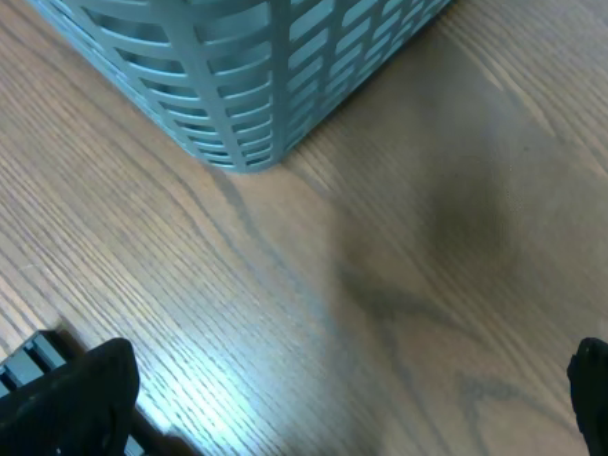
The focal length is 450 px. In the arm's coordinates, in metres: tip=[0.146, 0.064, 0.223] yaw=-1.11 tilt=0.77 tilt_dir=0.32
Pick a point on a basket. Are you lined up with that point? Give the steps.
Basket: pixel (235, 43)
Where the gripper would land, going straight down: (305, 355)
Error right in the image ~ -0.037 m
Error up in the image ~ 0.106 m
Image right, in the arm's axes = (cos(yaw), sin(yaw)) = (cos(-1.11), sin(-1.11)) = (0.445, -0.896)
Image up, in the arm's axes = (-sin(yaw), cos(yaw)) = (0.896, 0.445)
Move = error right * image right + error up * image up = -0.037 * (0.445, -0.896) + 0.106 * (0.896, 0.445) = (0.079, 0.080) m
Target = tip + move = (0.146, 0.064) + (0.079, 0.080) = (0.225, 0.144) m
Length of the move = sqrt(0.079**2 + 0.080**2) = 0.112 m
Lined up (within 0.02 m)? 0.112 >= 0.02, so no
